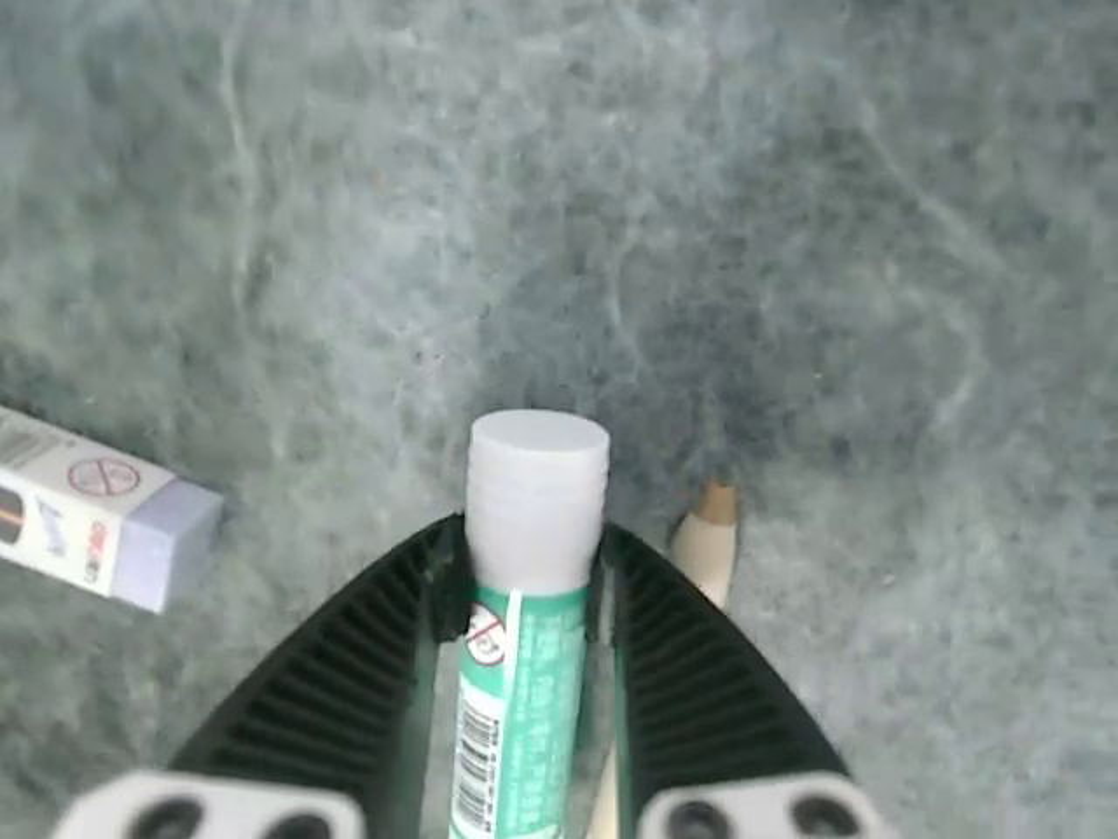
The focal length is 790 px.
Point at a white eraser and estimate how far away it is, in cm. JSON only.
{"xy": [96, 521], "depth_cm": 12.0}
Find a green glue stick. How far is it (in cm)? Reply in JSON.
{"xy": [538, 472], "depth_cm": 10.8}
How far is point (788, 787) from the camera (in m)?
0.077
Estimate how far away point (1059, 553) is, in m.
0.125
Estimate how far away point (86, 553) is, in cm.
12.2
